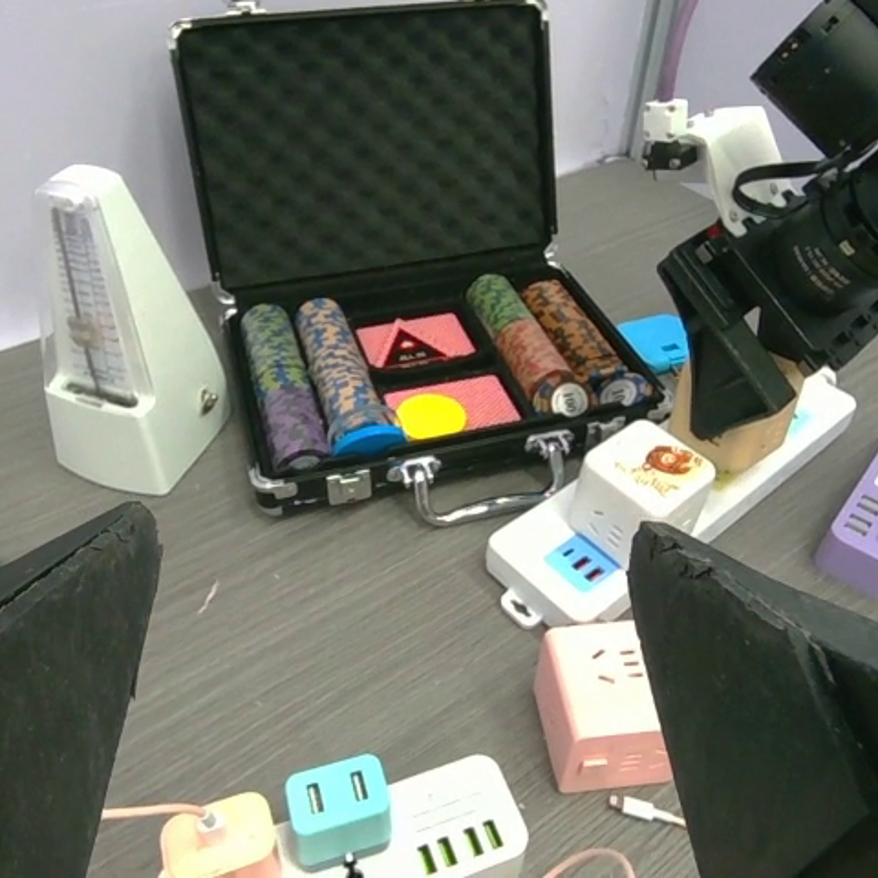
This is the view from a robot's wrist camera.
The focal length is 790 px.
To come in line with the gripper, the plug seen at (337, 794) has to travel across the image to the right.
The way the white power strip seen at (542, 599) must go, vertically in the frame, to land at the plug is down.
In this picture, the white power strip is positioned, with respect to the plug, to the right.
